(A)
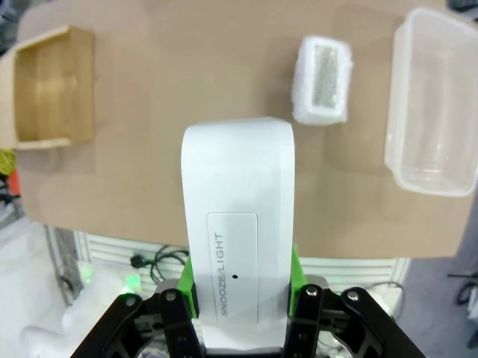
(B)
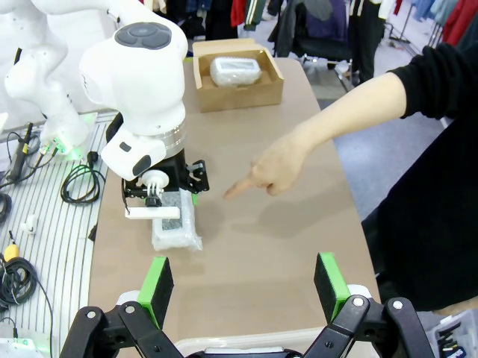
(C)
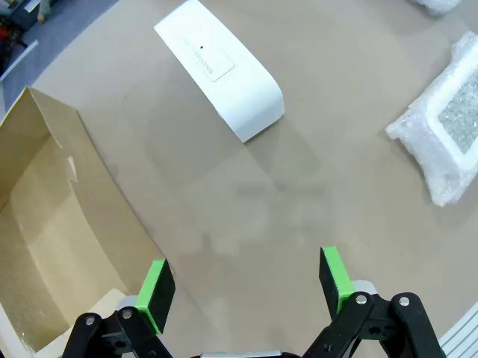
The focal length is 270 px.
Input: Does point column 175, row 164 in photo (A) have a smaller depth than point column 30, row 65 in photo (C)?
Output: Yes
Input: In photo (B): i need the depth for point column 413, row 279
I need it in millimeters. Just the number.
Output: 535
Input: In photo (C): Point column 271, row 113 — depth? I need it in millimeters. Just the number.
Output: 217
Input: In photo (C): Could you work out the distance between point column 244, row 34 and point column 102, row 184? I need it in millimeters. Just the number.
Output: 217
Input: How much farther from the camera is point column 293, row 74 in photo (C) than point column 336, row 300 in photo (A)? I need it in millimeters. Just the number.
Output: 154
